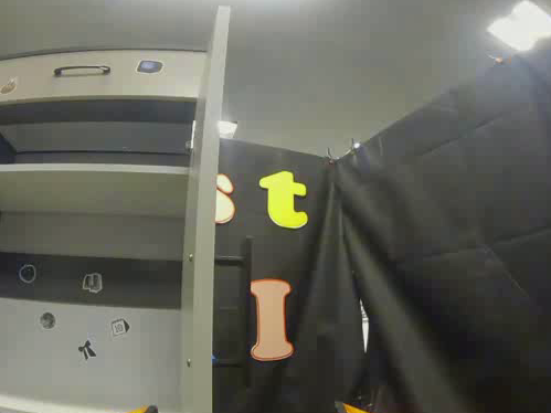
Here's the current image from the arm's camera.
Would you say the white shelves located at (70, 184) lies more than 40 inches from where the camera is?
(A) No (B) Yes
(A)
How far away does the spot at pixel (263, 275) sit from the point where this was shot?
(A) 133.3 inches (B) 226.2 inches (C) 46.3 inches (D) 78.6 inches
(C)
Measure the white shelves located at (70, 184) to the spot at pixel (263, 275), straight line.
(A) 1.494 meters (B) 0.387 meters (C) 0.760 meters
(C)
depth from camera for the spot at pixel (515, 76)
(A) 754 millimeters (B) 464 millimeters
(A)
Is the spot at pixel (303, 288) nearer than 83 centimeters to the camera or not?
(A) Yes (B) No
(B)
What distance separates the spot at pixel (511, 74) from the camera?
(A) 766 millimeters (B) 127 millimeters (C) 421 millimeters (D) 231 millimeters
(A)
